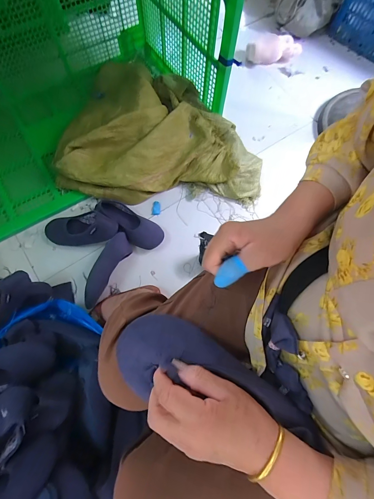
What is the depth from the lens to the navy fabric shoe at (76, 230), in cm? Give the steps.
Edge pixels: (46, 237), (116, 222)
Physical size parallel to the image plane ≈ 23.1 cm
Size in the image = √((116 - 46)² + (237 - 222)²) = 72 px
Focal length ≈ 260 px
Distance from the camera = focal length × physical size / size in the image = 260 × 23.1 / 72 = 83.4 cm
